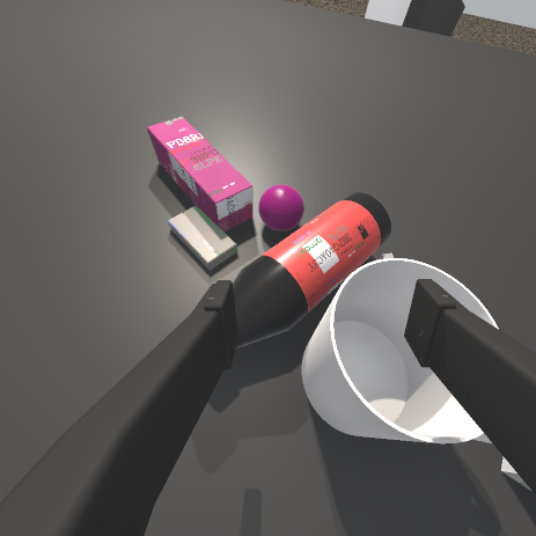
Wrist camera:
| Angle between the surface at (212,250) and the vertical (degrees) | 89 |
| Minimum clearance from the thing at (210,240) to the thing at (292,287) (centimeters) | 3.2 |
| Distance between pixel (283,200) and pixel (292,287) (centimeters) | 8.4 |
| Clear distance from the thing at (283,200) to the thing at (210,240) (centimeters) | 3.1 |
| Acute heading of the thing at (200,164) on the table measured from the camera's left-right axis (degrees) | 52 |
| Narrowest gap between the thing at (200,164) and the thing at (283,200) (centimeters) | 0.6 |
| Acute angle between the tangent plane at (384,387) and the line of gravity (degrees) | 90 |
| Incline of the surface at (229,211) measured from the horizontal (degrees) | 90 |
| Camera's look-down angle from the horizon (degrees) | 59 |
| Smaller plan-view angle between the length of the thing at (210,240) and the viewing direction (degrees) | 47 |
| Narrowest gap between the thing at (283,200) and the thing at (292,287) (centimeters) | 1.2 |
